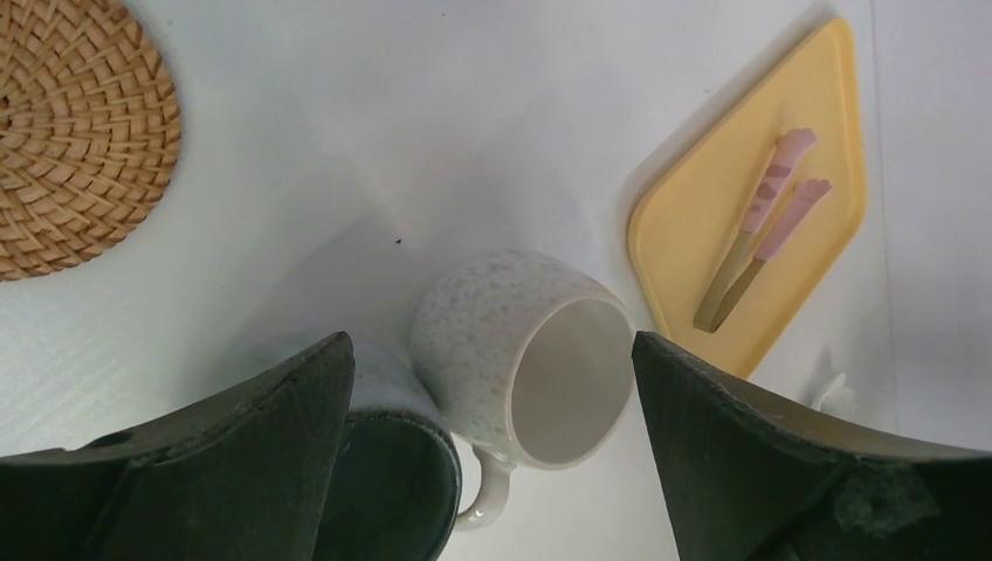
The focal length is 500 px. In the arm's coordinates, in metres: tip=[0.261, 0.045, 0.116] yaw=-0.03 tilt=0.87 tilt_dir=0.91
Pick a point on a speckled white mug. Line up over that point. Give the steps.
Speckled white mug: at (522, 339)
Spot straight below the gripper: (362, 281)
Offset right in the image ≈ 0.030 m
Offset up in the image ≈ -0.012 m
Image right, in the arm's axes = (cos(yaw), sin(yaw)) = (cos(-0.03), sin(-0.03)) = (1.000, -0.030)
Image up, in the arm's axes = (-sin(yaw), cos(yaw)) = (0.030, 1.000)
Move = offset right × image right + offset up × image up = 0.030 × (1.000, -0.030) + (-0.012) × (0.030, 1.000) = (0.030, -0.013) m
Target = tip + move = (0.261, 0.045) + (0.030, -0.013) = (0.291, 0.032) m
Distance to move = √(0.030² + (-0.013)²) = 0.033 m
Lined up already (within 0.02 m)? 0.033 ≥ 0.02, so no
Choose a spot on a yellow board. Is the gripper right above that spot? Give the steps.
Yellow board: at (690, 209)
Spot straight below the gripper: (362, 281)
Offset right in the image ≈ 0.245 m
Offset up in the image ≈ 0.023 m
Image right, in the arm's axes = (cos(yaw), sin(yaw)) = (cos(-0.03), sin(-0.03)) = (1.000, -0.030)
Image up, in the arm's axes = (-sin(yaw), cos(yaw)) = (0.030, 1.000)
Move = offset right × image right + offset up × image up = 0.245 × (1.000, -0.030) + 0.023 × (0.030, 1.000) = (0.246, 0.016) m
Target = tip + move = (0.261, 0.045) + (0.246, 0.016) = (0.507, 0.061) m
Distance to move = √(0.246² + 0.016²) = 0.247 m
Lined up (within 0.02 m)? 0.247 ≥ 0.02, so no
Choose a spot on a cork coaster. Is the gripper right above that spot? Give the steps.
Cork coaster: at (88, 90)
Spot straight below the gripper: (362, 281)
Offset right in the image ≈ -0.090 m
Offset up in the image ≈ 0.076 m
Image right, in the arm's axes = (cos(yaw), sin(yaw)) = (cos(-0.03), sin(-0.03)) = (1.000, -0.030)
Image up, in the arm's axes = (-sin(yaw), cos(yaw)) = (0.030, 1.000)
Move = offset right × image right + offset up × image up = -0.090 × (1.000, -0.030) + 0.076 × (0.030, 1.000) = (-0.088, 0.079) m
Target = tip + move = (0.261, 0.045) + (-0.088, 0.079) = (0.173, 0.124) m
Distance to move = √((-0.088)² + 0.079²) = 0.118 m
Lined up (within 0.02 m)? 0.118 ≥ 0.02, so no
